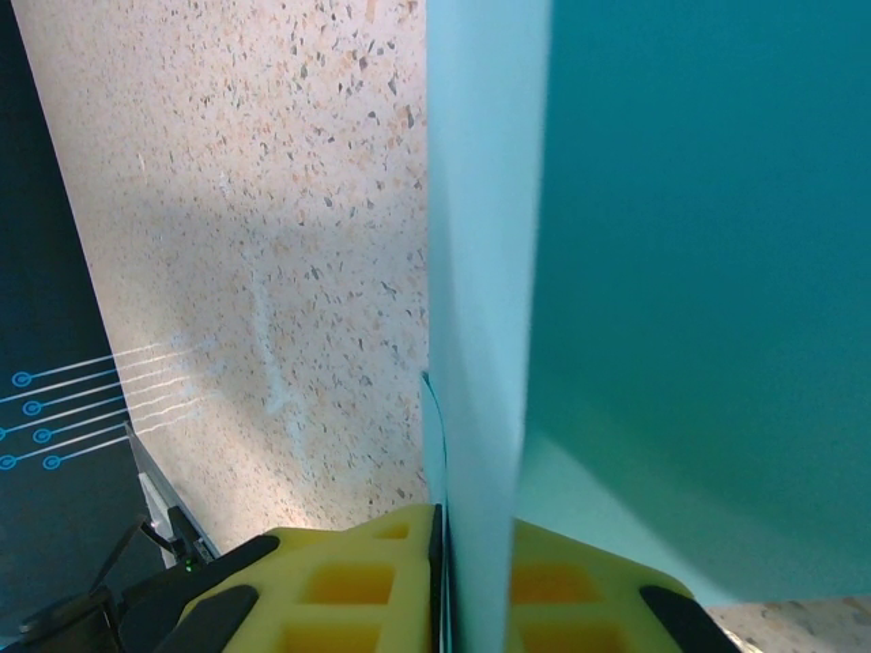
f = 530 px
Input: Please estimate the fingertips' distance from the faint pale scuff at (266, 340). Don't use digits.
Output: fifteen centimetres
